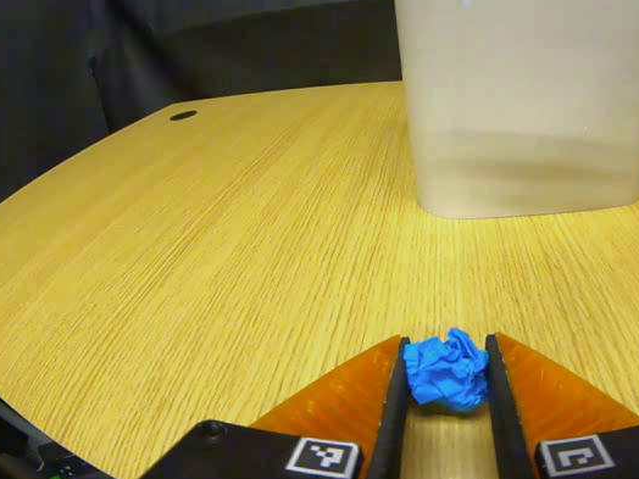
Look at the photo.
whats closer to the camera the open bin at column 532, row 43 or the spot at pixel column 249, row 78 the open bin at column 532, row 43
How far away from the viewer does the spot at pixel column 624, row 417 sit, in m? 0.073 m
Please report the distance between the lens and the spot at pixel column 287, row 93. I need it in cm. 71.3 cm
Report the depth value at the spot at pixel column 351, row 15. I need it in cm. 59.8 cm
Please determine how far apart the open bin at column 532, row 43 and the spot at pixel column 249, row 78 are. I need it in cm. 68.3 cm
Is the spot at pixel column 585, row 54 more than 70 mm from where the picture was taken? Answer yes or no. yes
